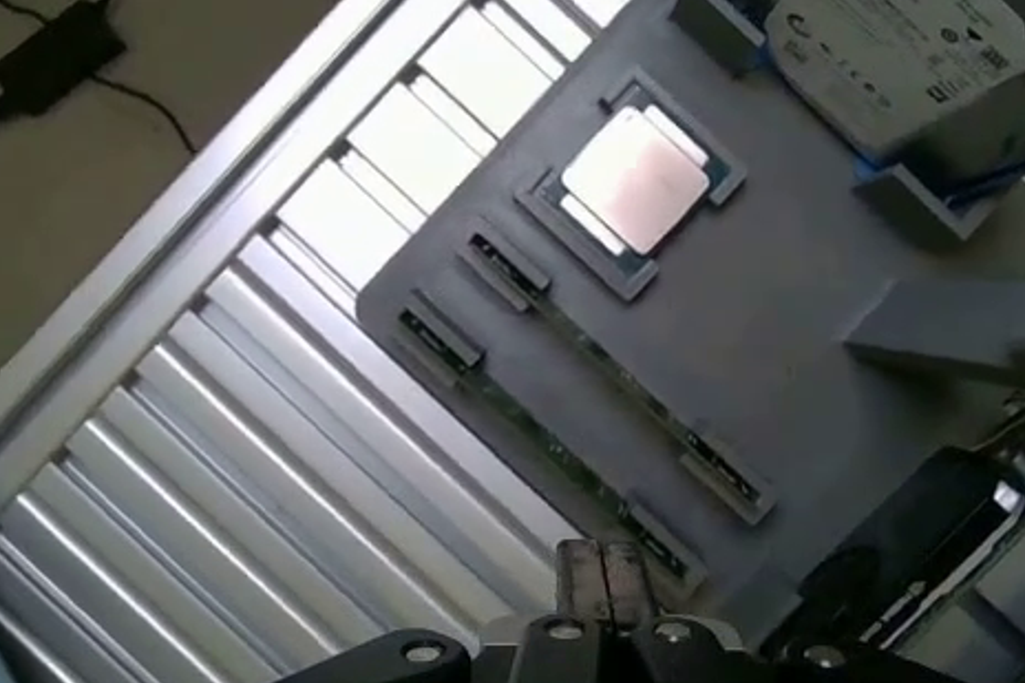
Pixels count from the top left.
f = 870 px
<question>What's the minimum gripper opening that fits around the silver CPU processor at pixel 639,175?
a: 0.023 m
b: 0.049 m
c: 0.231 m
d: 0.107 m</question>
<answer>b</answer>
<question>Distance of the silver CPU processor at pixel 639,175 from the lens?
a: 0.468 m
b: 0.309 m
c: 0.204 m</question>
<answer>b</answer>
